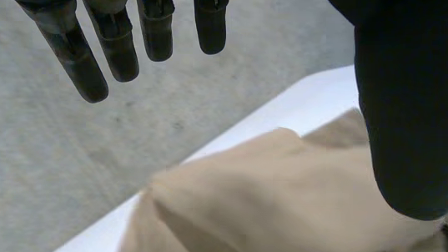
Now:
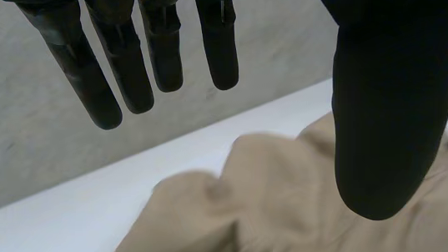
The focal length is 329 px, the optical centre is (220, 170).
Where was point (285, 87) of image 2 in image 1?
[253, 102]
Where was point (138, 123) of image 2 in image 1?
[112, 175]
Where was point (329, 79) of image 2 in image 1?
[294, 85]
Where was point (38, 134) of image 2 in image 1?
[11, 213]
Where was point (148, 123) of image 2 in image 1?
[122, 173]
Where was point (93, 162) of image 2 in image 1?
[74, 226]
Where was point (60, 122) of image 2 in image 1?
[31, 195]
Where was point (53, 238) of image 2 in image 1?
out of view
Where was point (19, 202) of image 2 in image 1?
out of view
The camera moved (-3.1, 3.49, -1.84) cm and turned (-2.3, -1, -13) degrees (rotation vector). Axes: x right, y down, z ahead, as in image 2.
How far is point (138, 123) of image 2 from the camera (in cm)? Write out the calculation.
In image 1: (112, 175)
Lens distortion: small
With the camera's turn undone = (112, 175) rotated by (2.3, 1, 13) degrees = (121, 138)
Parallax in x = 121 - 138 = -17 px
Pixels from centre = 121 - 220 = -99 px
Depth = (focal length · move right - pixels from centre · move ahead) / parallax = (329 · (-3.1) - (-99) · (-1.84)) / (-17) = (-1019.9 - 182.16) / (-17) = -1202.06 / (-17) = 70.7 cm
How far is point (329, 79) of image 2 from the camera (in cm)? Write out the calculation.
In image 1: (294, 85)
Lens distortion: small
With the camera's turn undone = (294, 85) rotated by (2.3, 1, 13) degrees = (320, 90)
Parallax in y = 90 - 79 = 11 px
Pixels from centre = 90 - 170 = -80 px
Depth = (focal length · move down - pixels from centre · move ahead) / parallax = (329 · 3.49 - (-80) · (-1.84)) / 11 = (1148.21 - 147.2) / 11 = 1001.01 / 11 = 91.0 cm
